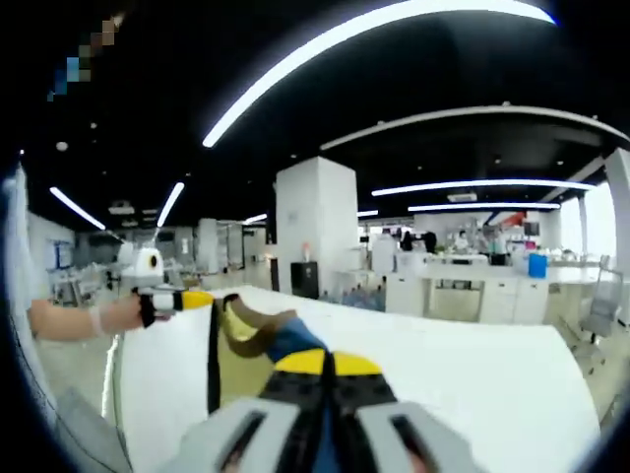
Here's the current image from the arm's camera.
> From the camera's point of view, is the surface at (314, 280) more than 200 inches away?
No
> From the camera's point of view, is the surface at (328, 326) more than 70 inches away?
No
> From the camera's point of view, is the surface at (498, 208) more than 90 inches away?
Yes
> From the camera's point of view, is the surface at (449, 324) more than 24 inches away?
Yes
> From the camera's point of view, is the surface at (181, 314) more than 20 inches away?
Yes
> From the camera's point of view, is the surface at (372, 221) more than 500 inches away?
No
